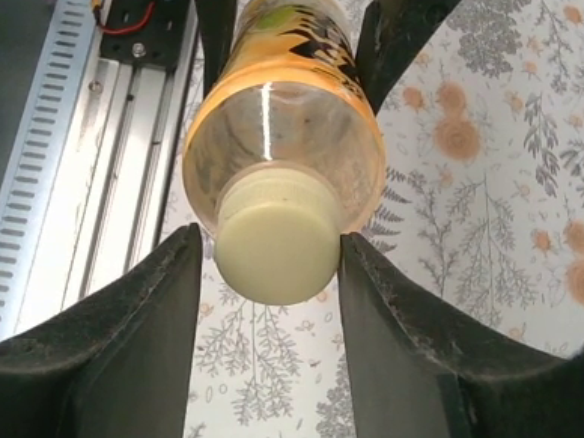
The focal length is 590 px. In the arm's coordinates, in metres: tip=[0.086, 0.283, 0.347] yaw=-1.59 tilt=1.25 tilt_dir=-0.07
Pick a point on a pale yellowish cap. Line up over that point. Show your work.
Pale yellowish cap: pixel (273, 244)
Where the gripper would land: (268, 243)
Error right in the picture ≈ -0.001 m
Error up in the picture ≈ -0.003 m
Picture right, in the arm's axes = (cos(yaw), sin(yaw)) = (cos(-1.59), sin(-1.59)) = (-0.019, -1.000)
Picture up, in the arm's axes = (-sin(yaw), cos(yaw)) = (1.000, -0.019)
Move = error right × picture right + error up × picture up = -0.001 × (-0.019, -1.000) + (-0.003) × (1.000, -0.019) = (-0.003, 0.001) m
Target = tip + move = (0.086, 0.283) + (-0.003, 0.001) = (0.083, 0.284) m
Distance to move = √((-0.003)² + 0.001²) = 0.003 m
Lined up before the move (within 0.02 m)? 0.003 < 0.02, so yes
